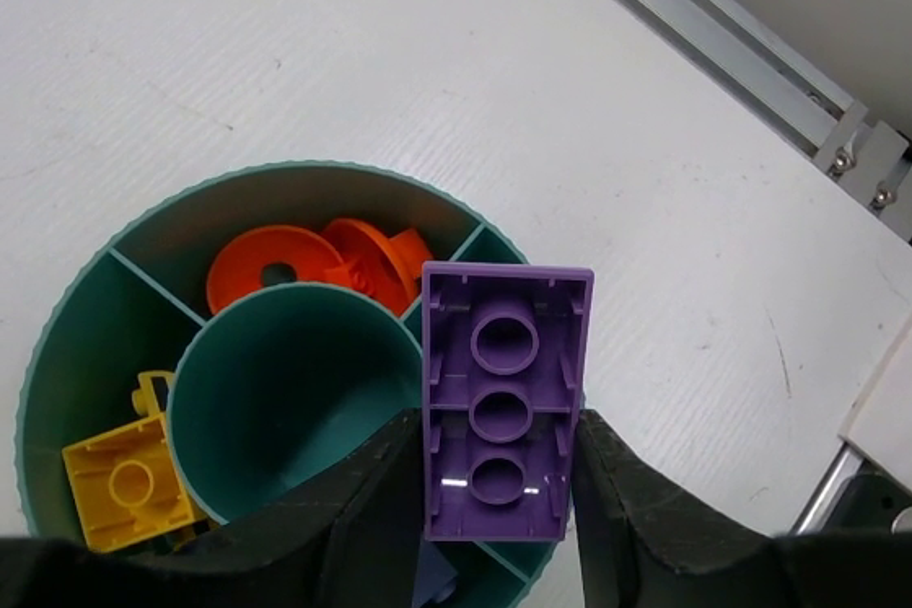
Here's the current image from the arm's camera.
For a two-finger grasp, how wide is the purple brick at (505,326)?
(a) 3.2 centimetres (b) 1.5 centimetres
a

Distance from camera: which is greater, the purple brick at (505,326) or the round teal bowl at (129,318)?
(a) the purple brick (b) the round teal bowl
b

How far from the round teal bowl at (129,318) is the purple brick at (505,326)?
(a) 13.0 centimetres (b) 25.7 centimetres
a

